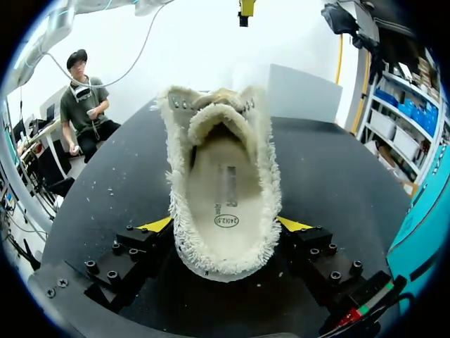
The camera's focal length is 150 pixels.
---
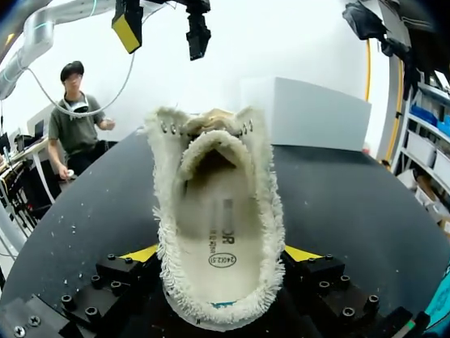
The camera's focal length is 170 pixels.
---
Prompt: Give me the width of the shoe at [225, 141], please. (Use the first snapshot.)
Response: around 2.8 inches

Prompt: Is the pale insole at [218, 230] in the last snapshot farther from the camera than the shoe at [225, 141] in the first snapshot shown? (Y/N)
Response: N

